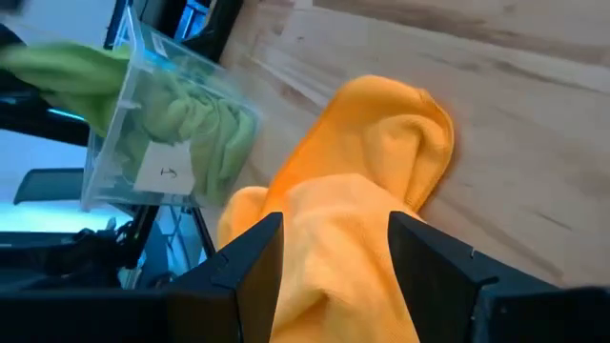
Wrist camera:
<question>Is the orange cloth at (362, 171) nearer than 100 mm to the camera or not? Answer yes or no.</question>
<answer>no</answer>
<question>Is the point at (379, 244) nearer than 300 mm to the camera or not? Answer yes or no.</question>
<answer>yes</answer>
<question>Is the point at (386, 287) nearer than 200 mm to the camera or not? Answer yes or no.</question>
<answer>yes</answer>
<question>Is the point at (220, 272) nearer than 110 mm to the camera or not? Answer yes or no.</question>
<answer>yes</answer>
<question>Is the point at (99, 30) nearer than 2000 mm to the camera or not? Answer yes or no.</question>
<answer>no</answer>
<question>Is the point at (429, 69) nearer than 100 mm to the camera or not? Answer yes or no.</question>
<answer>no</answer>
